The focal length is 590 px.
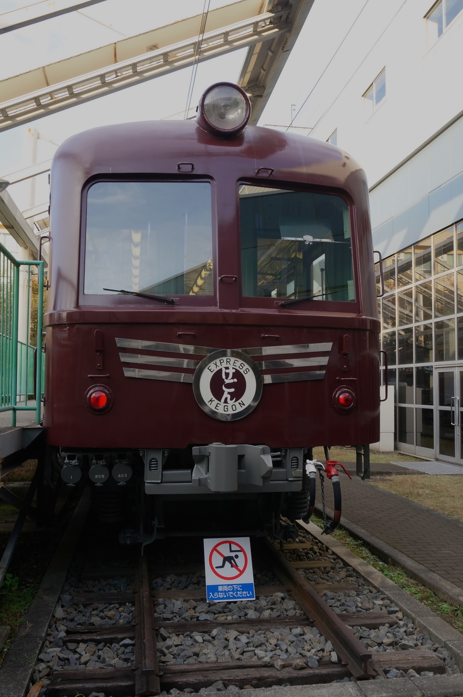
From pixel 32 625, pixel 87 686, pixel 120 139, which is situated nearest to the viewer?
pixel 87 686

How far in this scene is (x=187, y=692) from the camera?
9.77ft

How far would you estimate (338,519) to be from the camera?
402 cm

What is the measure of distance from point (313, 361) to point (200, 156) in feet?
5.58

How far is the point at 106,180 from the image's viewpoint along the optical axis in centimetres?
429

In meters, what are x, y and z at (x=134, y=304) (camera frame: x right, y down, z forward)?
(-0.67, -0.30, 4.07)

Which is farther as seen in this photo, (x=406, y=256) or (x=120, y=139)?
(x=406, y=256)

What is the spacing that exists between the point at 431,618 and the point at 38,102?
8695mm

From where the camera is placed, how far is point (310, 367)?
4.19m

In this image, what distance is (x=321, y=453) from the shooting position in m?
13.1

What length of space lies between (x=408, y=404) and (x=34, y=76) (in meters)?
10.2

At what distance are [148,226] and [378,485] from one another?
6537mm

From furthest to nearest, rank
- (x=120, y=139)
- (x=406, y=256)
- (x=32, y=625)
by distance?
(x=406, y=256), (x=120, y=139), (x=32, y=625)

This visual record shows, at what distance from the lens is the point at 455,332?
37.9 feet

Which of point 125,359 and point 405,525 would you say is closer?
point 125,359

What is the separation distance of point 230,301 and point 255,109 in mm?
7850

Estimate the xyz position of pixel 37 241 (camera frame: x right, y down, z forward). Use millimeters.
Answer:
(-3832, -2106, 11633)

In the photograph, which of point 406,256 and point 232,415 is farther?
point 406,256

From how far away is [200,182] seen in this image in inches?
169

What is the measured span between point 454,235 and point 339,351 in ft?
27.4

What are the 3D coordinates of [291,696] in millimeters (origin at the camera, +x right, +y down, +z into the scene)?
(294, 1699, 2871)

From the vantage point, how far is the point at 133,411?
13.0 feet

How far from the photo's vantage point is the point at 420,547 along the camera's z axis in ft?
18.2
